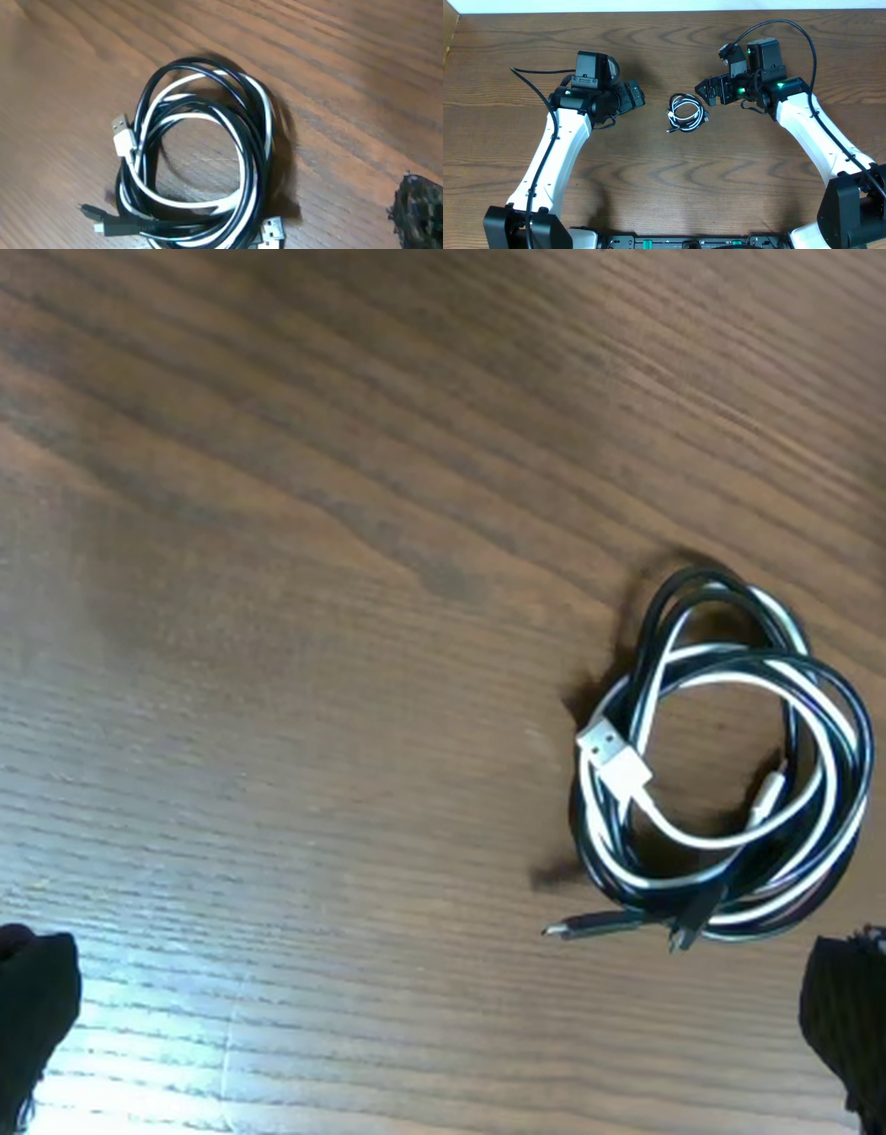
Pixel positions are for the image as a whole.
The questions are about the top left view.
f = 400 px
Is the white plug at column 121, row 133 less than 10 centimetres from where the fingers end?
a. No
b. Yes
a

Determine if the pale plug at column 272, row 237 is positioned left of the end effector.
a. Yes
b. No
b

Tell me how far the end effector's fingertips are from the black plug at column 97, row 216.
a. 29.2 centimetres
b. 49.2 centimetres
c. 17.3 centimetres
c

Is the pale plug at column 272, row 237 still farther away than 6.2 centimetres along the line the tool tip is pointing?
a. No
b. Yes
b

